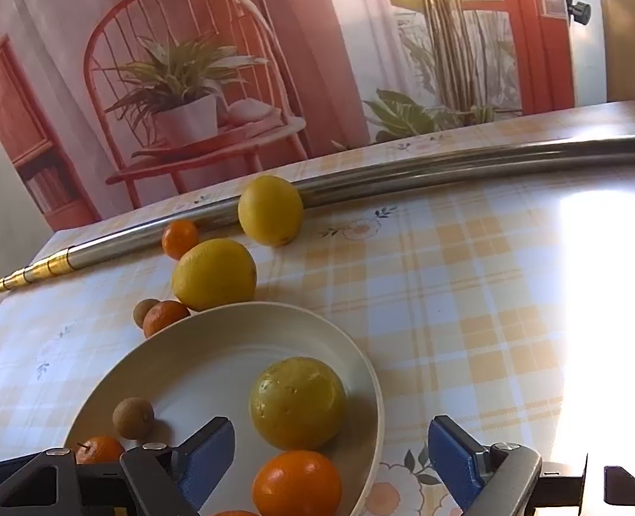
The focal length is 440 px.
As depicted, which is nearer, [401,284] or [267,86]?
[401,284]

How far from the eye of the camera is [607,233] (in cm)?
27.3

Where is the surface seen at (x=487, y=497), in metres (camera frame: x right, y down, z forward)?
(0.030, 0.042, 0.066)

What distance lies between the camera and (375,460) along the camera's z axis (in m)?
0.167

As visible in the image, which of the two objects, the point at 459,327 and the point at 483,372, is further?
the point at 459,327

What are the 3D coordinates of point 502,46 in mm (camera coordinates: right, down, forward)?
(301, -364, 635)

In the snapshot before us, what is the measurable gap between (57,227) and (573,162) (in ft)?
3.694

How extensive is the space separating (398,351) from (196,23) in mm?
705

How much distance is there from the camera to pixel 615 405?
0.173 m

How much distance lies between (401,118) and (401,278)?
0.542 m

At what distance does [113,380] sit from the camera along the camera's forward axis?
26.5cm

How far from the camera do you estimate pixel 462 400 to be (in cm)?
20.9

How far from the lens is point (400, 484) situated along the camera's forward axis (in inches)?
7.15

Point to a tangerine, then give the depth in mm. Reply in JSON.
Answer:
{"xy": [297, 487], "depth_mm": 161}

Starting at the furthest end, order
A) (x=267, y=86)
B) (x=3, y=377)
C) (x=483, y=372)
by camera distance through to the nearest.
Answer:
(x=267, y=86)
(x=3, y=377)
(x=483, y=372)

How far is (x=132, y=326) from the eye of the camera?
355 mm

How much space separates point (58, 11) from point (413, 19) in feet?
2.214

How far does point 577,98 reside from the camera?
2.141ft
